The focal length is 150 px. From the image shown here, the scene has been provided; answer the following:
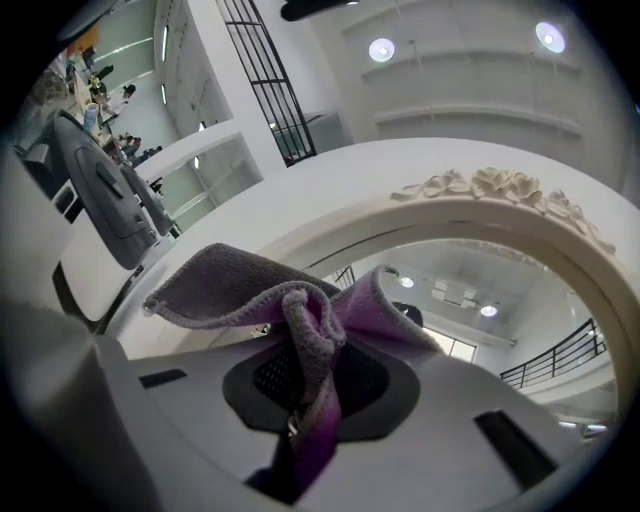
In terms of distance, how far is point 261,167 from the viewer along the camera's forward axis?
1872 mm

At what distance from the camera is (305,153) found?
2509mm

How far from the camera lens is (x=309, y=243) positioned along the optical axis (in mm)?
173

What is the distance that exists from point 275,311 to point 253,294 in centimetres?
2.4

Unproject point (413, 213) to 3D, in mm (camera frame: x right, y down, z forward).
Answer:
(111, -50, 166)

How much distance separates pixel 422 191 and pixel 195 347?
1.081 ft

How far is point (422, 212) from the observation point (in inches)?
6.41

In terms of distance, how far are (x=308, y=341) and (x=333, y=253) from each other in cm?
12.5

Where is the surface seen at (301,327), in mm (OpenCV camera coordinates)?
(-12, 40, 77)

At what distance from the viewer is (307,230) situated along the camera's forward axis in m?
0.185

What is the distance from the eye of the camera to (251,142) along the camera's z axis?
169.5cm

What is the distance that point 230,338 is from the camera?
0.147m

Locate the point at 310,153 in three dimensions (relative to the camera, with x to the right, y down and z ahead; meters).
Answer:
(-0.243, -1.910, 2.544)

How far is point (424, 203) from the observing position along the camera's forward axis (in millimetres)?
158

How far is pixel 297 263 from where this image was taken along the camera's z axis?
177mm
